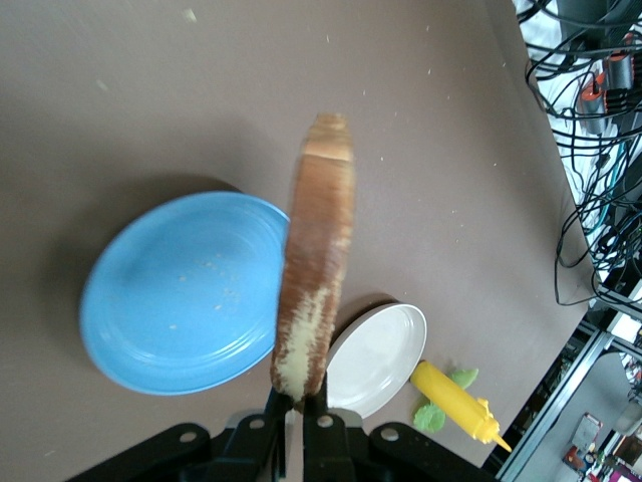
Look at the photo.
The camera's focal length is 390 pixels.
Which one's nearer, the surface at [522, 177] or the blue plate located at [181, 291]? the blue plate located at [181, 291]
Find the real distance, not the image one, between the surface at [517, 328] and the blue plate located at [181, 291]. 0.831 m
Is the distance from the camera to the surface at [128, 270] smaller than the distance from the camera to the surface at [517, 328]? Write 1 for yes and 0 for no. 1
